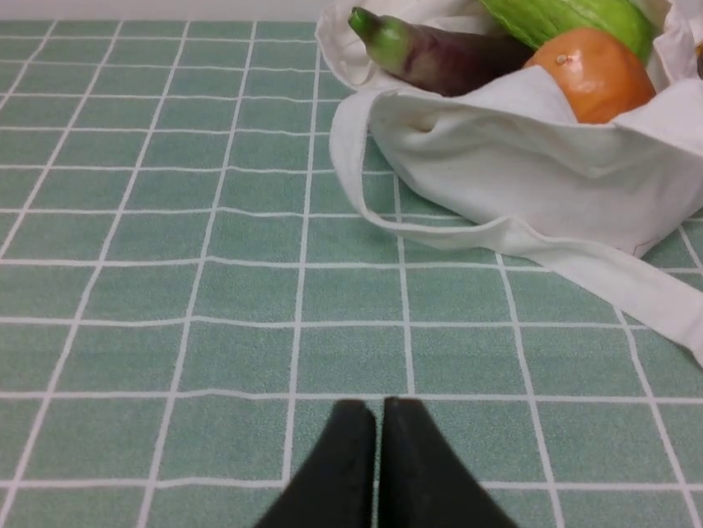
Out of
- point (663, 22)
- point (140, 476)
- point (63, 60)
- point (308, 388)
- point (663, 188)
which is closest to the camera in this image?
point (140, 476)

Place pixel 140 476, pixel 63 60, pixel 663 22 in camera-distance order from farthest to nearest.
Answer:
pixel 63 60
pixel 663 22
pixel 140 476

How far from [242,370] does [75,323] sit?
78 millimetres

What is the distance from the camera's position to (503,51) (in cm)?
40.6

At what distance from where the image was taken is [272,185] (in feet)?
1.313

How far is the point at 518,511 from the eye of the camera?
0.257 meters

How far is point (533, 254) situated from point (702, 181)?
8.6cm

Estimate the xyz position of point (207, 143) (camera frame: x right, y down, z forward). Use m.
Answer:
(-0.083, -0.069, 0.430)

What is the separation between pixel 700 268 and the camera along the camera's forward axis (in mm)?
354

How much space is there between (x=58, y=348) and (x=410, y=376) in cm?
14.6

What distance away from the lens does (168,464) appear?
269mm

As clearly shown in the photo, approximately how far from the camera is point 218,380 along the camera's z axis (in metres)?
0.298

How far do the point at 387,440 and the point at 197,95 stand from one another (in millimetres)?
407

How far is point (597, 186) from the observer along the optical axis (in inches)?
12.71

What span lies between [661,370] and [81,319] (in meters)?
0.246

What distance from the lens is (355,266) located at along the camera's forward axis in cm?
35.2

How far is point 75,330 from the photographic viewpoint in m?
0.318

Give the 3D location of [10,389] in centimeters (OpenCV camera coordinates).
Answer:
(-13.3, 4.9, 29.4)

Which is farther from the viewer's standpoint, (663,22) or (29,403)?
(663,22)

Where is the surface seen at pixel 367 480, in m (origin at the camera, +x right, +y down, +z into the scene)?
(0.002, 0.026, 0.090)

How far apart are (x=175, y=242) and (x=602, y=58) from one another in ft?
0.707

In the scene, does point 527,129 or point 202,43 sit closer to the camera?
point 527,129

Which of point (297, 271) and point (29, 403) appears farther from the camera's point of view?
point (297, 271)
